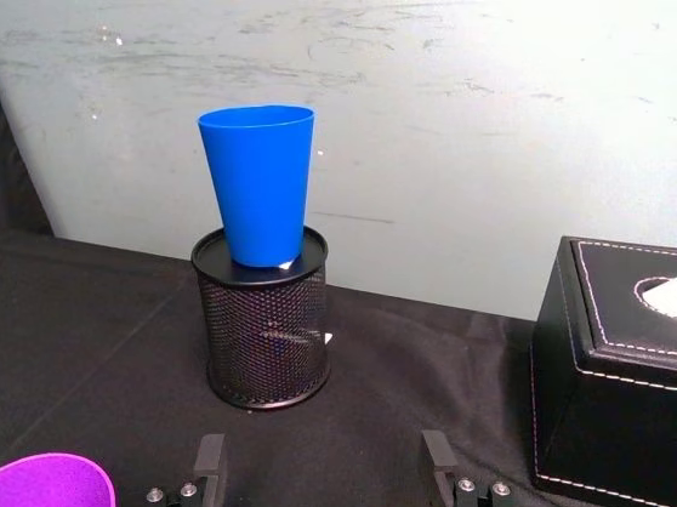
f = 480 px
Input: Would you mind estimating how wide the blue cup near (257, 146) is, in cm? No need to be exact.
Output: It's about 5 centimetres across.
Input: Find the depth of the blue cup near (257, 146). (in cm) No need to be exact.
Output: Its depth is about 23 centimetres.
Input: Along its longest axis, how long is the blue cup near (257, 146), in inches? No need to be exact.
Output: Around 4 inches, longest side.
